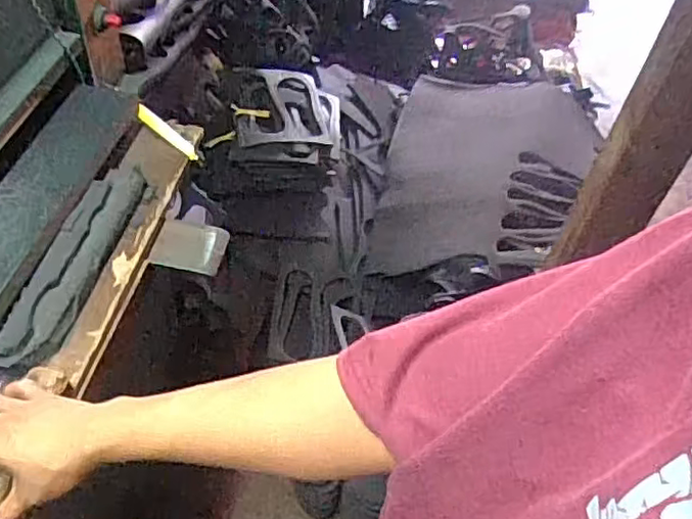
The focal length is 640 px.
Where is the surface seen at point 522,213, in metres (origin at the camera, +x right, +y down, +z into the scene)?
(0.469, -0.124, 1.754)

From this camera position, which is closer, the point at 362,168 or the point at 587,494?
the point at 587,494

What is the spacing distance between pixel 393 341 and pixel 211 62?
5.898ft

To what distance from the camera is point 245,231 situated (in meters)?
1.748

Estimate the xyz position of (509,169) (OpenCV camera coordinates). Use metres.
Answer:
(0.506, -0.281, 2.043)

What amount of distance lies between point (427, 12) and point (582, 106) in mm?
840

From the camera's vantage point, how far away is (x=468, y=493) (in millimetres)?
368

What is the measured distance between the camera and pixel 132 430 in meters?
0.474

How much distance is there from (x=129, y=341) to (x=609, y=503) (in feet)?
4.661

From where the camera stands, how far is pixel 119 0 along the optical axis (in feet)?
4.806

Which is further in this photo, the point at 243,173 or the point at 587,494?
the point at 243,173

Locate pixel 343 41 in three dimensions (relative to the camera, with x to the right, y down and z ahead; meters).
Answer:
(-0.010, -0.856, 2.533)

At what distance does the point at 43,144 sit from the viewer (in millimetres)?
746

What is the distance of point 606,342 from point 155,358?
1418 millimetres

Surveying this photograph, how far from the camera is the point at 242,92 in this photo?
6.235 ft

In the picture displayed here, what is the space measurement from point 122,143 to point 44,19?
17.2 centimetres

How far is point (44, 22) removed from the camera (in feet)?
2.472

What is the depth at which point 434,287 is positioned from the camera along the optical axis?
1710 mm

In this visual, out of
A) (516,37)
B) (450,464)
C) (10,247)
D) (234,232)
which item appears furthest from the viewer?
(516,37)

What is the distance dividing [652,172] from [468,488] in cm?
79.8

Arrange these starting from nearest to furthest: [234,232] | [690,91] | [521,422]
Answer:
[521,422] → [690,91] → [234,232]

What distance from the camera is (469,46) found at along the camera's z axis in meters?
2.294

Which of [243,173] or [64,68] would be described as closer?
[64,68]
